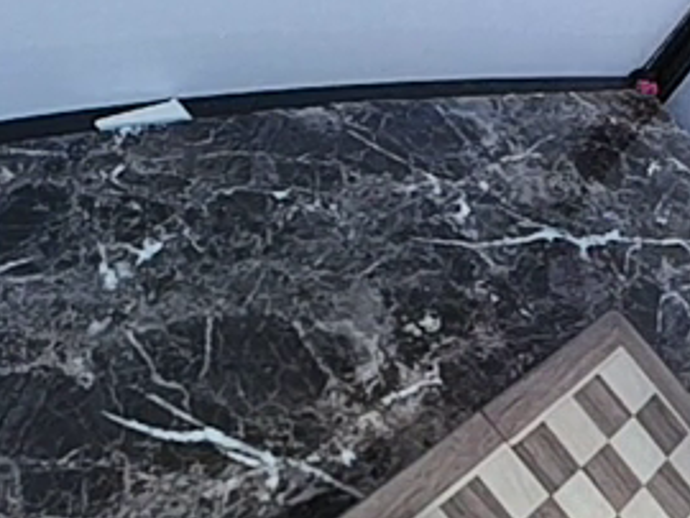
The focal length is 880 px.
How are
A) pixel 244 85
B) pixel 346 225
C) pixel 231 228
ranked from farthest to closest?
pixel 244 85 > pixel 346 225 > pixel 231 228

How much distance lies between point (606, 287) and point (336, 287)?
21.5 cm

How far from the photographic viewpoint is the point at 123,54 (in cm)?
48.6

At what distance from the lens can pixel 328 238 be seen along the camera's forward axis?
0.492 metres

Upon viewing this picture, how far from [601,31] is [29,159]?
1.774ft

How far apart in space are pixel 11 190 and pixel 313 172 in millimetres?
181

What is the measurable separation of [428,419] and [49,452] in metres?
0.191

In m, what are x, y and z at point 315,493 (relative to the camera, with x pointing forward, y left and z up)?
(0.382, 0.012, -0.105)

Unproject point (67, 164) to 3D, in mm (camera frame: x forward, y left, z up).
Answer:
(446, 145, 52)

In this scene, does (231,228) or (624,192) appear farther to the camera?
(624,192)

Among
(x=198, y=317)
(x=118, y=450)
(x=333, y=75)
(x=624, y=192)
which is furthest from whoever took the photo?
(x=624, y=192)

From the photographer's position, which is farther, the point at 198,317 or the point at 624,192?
the point at 624,192

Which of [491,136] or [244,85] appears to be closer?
[244,85]

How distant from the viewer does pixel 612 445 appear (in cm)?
44.2

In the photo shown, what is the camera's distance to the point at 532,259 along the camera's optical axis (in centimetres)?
56.3

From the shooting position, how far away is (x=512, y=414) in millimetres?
427

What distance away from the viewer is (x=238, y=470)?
37.3 cm

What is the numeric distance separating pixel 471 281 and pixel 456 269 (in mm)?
12

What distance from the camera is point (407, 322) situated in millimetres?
476

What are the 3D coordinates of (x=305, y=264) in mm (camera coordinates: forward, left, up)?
(471, 21, -3)

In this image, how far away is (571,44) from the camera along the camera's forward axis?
0.761 metres

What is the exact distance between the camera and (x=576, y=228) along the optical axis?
1.993 ft

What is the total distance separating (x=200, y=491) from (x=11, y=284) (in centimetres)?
13.0
